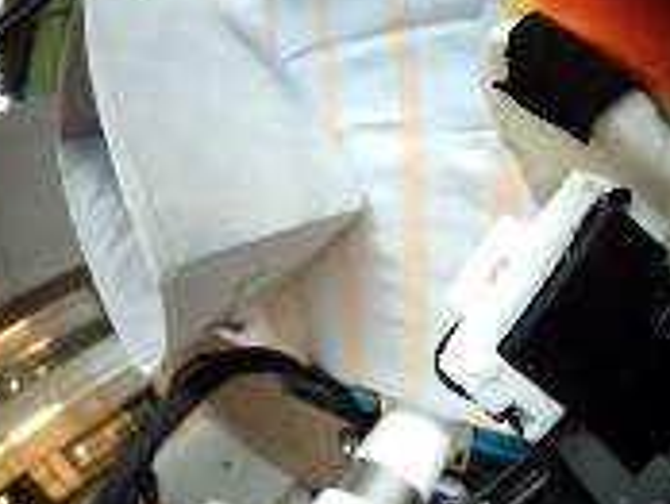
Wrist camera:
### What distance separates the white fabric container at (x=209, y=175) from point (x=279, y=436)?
roughly 113.5 in

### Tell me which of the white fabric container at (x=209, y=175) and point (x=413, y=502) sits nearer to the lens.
The white fabric container at (x=209, y=175) is closer.

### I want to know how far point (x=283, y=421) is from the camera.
Somewhere near 86.4 in.

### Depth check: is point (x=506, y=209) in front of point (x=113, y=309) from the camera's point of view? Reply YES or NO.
YES.

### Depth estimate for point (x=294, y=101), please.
Maybe 8.9 in.

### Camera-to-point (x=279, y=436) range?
94.2 in.

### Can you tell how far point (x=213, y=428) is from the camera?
It's 142.4 in away.

